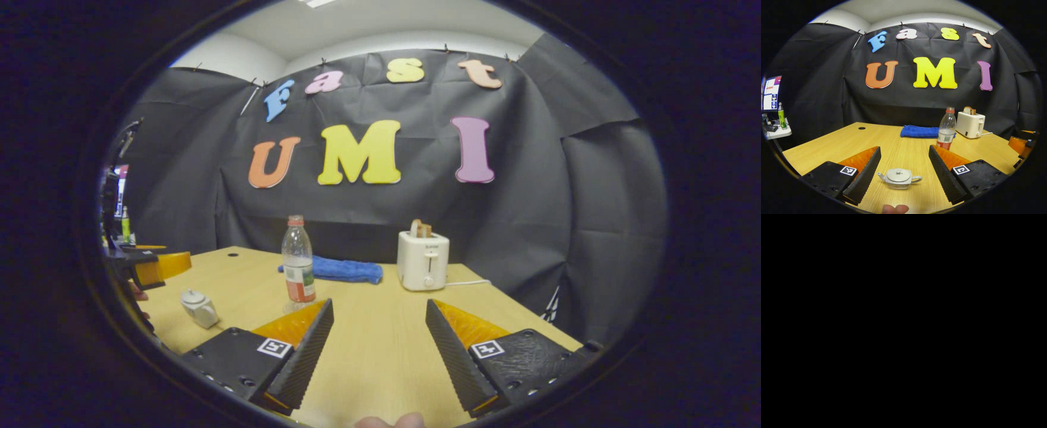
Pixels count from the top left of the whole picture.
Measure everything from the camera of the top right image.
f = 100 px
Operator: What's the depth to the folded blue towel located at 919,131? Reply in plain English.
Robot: Looking through the camera, the folded blue towel located at 919,131 is about 20.7 inches away.
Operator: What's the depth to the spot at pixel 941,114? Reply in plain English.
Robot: Looking through the camera, the spot at pixel 941,114 is about 25.2 inches away.
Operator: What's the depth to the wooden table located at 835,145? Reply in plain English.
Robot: Looking through the camera, the wooden table located at 835,145 is about 12.1 inches away.
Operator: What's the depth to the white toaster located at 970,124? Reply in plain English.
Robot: Looking through the camera, the white toaster located at 970,124 is about 16.5 inches away.
